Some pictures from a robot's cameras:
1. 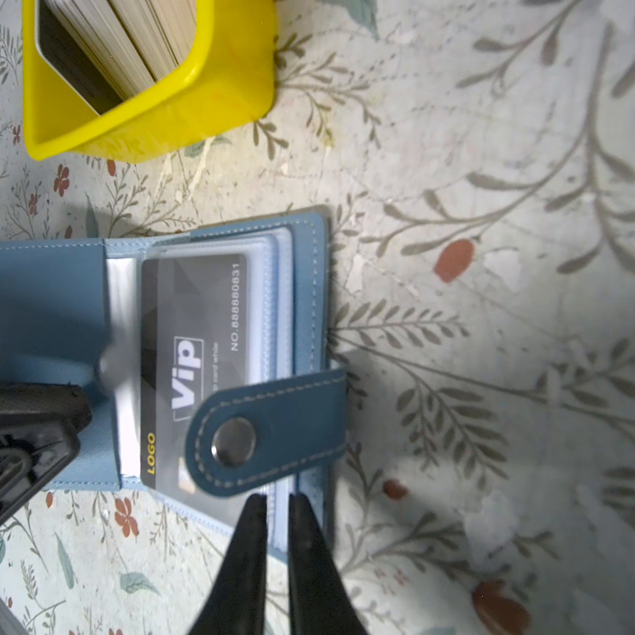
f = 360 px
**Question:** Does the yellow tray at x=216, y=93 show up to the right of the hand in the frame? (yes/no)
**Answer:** no

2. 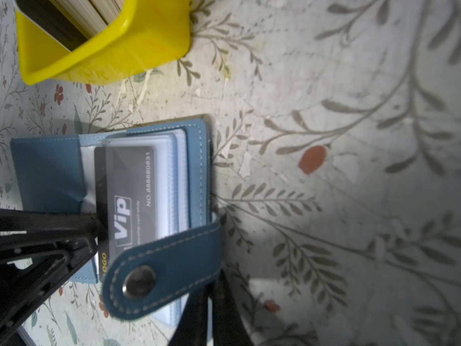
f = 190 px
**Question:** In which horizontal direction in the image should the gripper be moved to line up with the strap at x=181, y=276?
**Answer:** left

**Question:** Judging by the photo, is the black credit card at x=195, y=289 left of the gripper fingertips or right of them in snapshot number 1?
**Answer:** left

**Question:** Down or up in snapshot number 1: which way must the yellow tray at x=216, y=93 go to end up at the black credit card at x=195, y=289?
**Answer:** down

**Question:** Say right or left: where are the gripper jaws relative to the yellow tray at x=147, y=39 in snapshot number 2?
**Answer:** right

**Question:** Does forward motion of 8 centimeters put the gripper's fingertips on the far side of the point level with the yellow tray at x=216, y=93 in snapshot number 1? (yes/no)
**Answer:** yes

